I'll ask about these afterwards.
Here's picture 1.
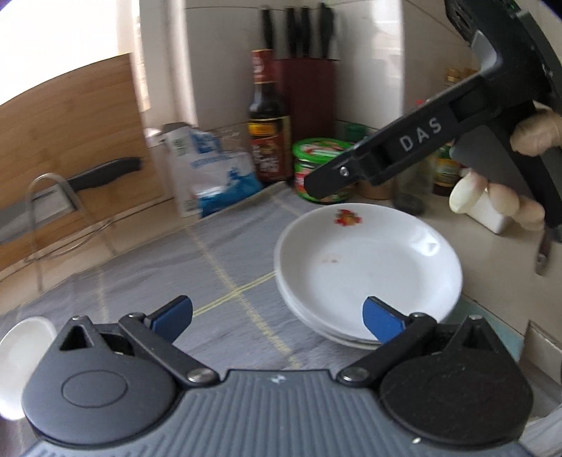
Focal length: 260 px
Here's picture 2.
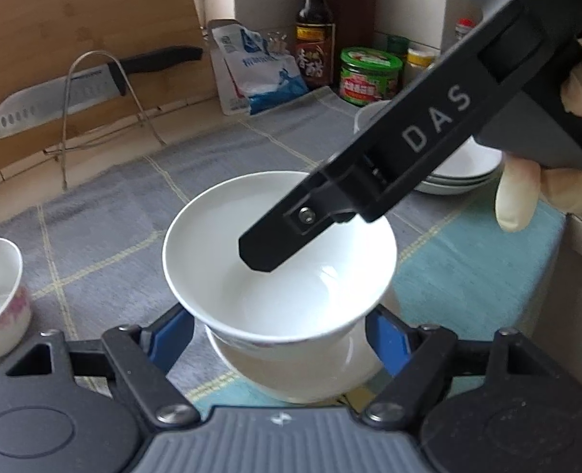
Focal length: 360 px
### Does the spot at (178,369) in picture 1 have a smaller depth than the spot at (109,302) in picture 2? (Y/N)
Y

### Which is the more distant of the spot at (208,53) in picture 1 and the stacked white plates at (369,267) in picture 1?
spot at (208,53) in picture 1

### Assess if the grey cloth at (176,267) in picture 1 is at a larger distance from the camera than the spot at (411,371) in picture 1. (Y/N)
Y

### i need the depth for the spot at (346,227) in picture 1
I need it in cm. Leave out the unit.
30.9

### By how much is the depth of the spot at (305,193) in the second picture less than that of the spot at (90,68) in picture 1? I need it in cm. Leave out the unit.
15.1

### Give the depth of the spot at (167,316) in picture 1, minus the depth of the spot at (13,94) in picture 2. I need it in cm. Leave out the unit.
-20.1

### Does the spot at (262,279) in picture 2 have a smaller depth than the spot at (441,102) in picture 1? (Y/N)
N

